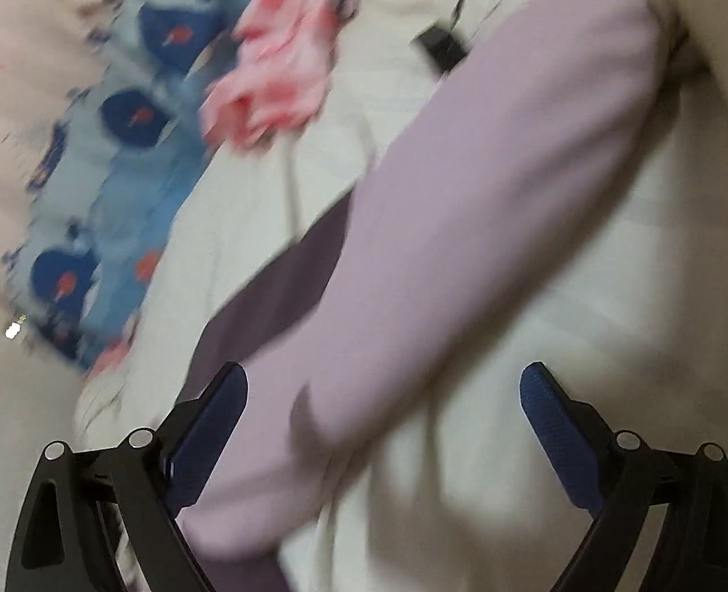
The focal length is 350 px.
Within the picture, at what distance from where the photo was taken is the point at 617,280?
117mm

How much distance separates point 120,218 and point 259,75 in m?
0.580

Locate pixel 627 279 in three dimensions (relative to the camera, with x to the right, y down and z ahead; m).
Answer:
(0.106, -0.005, 0.114)

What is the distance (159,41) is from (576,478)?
3.109 ft

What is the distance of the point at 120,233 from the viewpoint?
0.787m

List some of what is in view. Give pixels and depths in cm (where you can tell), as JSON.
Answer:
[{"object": "blue patterned blanket", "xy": [114, 154], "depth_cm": 70.4}, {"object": "pink dotted cloth", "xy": [275, 74], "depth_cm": 48.6}, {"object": "cable", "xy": [440, 48]}, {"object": "white sheet", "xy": [640, 324], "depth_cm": 10.6}, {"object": "garment", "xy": [468, 193]}]

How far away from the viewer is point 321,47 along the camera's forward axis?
0.484 meters

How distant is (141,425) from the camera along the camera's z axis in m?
0.656

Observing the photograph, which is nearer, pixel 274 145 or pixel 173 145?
pixel 274 145

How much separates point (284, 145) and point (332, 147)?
0.147m

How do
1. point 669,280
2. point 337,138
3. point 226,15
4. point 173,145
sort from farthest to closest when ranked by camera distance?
point 173,145, point 226,15, point 337,138, point 669,280

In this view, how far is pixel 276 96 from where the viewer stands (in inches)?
18.95

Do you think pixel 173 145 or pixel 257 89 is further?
pixel 173 145

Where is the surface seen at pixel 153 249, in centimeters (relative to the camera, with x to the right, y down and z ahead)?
(-58.4, -11.8, 84.5)

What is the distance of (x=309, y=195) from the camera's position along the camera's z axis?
0.366 m

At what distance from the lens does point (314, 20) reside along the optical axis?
0.472 meters

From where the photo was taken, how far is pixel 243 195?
534 millimetres
